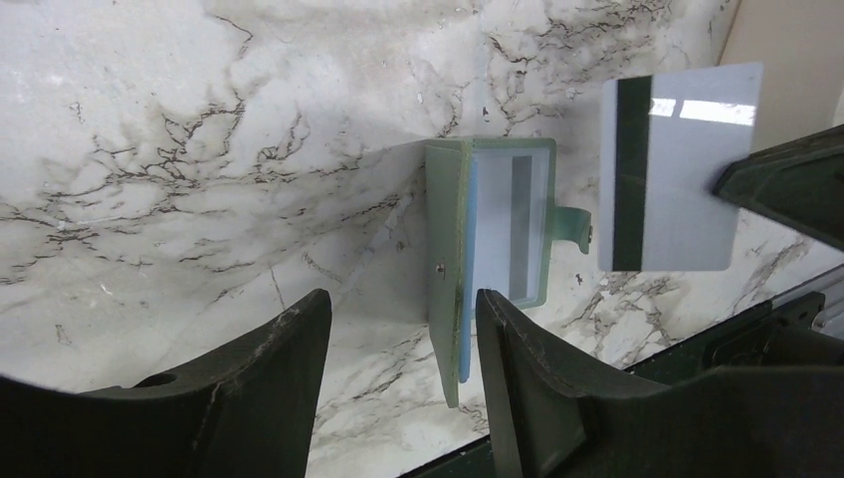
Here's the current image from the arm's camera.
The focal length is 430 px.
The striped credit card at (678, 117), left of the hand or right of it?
right
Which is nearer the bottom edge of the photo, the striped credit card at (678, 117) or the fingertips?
the fingertips
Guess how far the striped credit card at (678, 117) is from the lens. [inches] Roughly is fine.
6 in
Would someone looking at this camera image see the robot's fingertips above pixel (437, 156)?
no
